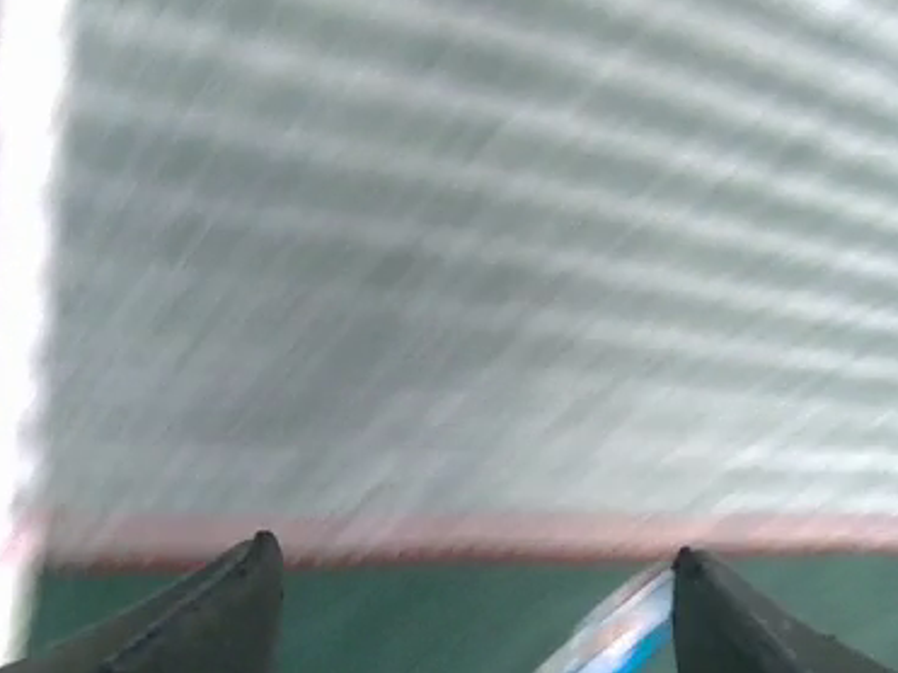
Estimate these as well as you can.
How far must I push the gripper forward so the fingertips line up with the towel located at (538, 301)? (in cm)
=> About 11.1 cm.
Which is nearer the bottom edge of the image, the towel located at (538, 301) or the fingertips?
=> The fingertips.
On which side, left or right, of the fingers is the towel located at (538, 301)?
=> Right.
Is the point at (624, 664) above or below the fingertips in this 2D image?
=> Below.
